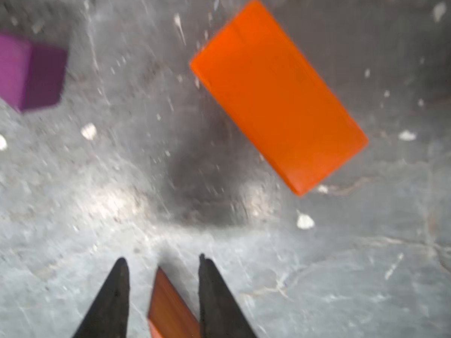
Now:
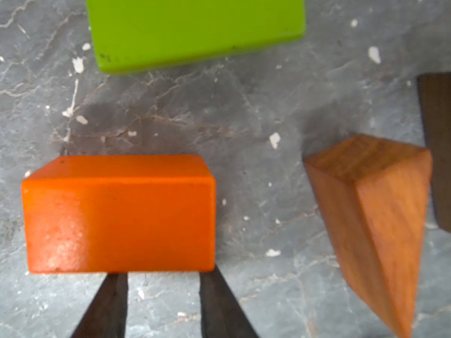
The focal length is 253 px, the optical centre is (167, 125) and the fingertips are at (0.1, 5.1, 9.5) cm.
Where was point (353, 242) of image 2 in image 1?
out of view
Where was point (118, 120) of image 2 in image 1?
out of view
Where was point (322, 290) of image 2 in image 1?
out of view
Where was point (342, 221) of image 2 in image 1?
out of view
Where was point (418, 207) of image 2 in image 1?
out of view
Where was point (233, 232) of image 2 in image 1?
[370, 106]
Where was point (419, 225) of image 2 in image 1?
out of view
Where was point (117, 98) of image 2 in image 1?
out of view
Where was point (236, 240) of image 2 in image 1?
[371, 116]
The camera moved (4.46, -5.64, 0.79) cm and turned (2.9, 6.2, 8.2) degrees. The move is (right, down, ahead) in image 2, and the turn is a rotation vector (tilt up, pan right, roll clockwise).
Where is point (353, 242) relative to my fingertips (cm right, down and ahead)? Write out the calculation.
Match in image 1: out of view, so can't triangulate
Depth by eye ≈ 9.4 cm
Right of the camera ≈ 6.9 cm
Down from the camera ≈ 4.1 cm
From the fingertips = (right, down, depth) - fingertips = (6.9, 4.1, 9.4) - (0.1, 5.1, 9.5) = (6.8, -1.0, -0.1) cm
Between the fingers? no
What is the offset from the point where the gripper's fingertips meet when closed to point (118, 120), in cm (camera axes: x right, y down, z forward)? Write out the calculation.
Match in image 1: out of view, so can't triangulate
Depth by eye ≈ 10.3 cm
Right of the camera = (x - centre x) * depth / focal length = (118 - 167) * 10.3 / 253 = -2.0 cm
Down from the camera = (y - centre y) * depth / focal length = (120 - 125) * 10.3 / 253 = -0.2 cm
From the fingertips = (right, down, depth) - fingertips = (-2.0, -0.2, 10.3) - (0.1, 5.1, 9.5) = (-2.1, -5.3, 0.8) cm
Between the fingers? no
